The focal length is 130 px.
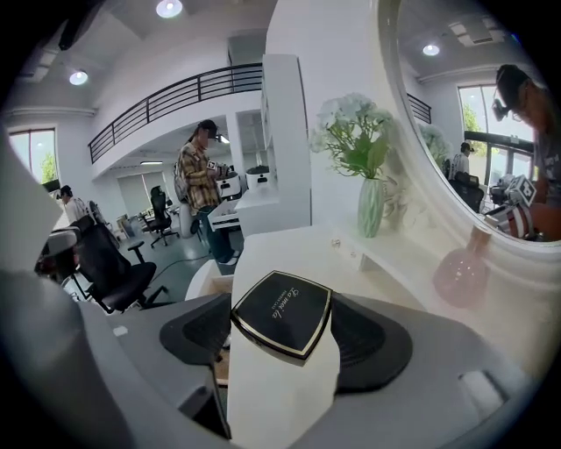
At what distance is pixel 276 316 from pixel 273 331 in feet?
0.037

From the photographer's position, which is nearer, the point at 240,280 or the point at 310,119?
the point at 240,280

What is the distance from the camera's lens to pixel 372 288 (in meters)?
0.249

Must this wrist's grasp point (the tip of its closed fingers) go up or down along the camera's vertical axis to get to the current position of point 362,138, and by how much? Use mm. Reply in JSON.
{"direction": "up", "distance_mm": 214}

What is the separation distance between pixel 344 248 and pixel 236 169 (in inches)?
119.75

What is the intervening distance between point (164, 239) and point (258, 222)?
2700 millimetres

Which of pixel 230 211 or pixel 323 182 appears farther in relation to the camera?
pixel 230 211

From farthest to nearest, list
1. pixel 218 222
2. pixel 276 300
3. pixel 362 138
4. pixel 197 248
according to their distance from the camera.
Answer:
1. pixel 197 248
2. pixel 218 222
3. pixel 362 138
4. pixel 276 300

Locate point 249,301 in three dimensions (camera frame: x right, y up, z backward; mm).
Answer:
(-23, -55, -92)

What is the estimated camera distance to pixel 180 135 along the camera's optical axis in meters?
2.617

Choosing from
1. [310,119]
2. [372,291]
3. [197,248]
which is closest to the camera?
[372,291]

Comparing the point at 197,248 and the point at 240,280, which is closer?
the point at 240,280

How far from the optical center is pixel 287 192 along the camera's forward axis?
100.2 cm

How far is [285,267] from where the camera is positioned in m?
0.364

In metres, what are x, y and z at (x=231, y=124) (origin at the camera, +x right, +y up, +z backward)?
(-1.053, 2.294, -2.409)

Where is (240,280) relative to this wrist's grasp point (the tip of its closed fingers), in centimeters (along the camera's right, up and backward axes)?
(-9.7, -8.5, -22.7)

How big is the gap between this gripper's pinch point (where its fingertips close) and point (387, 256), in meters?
0.234

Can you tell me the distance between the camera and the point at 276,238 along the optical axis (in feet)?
1.697

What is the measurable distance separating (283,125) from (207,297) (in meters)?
1.065

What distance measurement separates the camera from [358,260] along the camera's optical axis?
0.292 meters

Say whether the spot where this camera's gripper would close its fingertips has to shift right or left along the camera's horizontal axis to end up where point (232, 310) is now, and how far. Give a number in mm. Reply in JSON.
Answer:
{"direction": "left", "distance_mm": 26}

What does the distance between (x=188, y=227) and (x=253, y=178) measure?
56.45 inches

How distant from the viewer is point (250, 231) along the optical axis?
1097mm

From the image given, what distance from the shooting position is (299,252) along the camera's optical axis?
419 millimetres

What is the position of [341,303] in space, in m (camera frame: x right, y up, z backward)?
(0.039, -0.047, -0.072)

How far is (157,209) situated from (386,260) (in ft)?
10.612

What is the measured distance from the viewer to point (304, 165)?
93.2 centimetres
